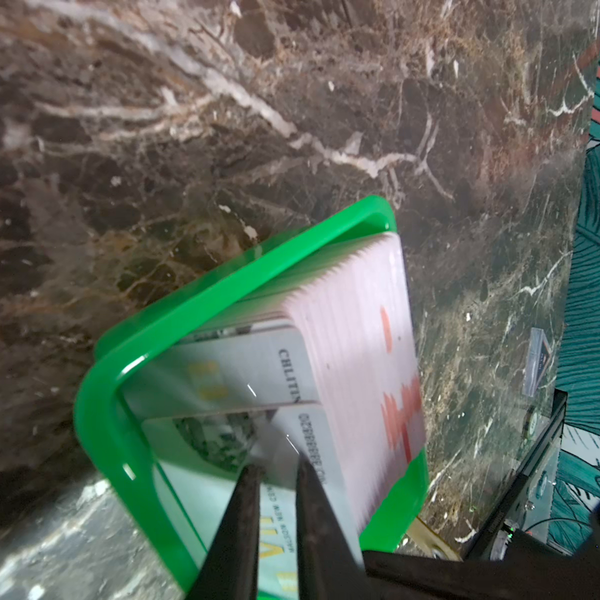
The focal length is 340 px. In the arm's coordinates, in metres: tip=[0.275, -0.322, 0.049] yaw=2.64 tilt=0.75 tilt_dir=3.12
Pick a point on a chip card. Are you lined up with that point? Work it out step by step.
Chip card: pixel (245, 369)
Spot straight below the gripper: (270, 484)
Error right in the image ≈ -0.010 m
Error up in the image ≈ 0.035 m
Image right, in the arm's axes = (cos(yaw), sin(yaw)) = (cos(2.64), sin(2.64)) = (-0.877, 0.481)
Image up, in the arm's axes = (-sin(yaw), cos(yaw)) = (-0.481, -0.877)
Move = error right × image right + error up × image up = -0.010 × (-0.877, 0.481) + 0.035 × (-0.481, -0.877) = (-0.008, -0.036) m
New position = tip + move = (0.275, -0.322) + (-0.008, -0.036) = (0.267, -0.358) m
Length of the move = √((-0.008)² + (-0.036)²) = 0.037 m
Lined up (within 0.02 m)? 0.037 ≥ 0.02, so no
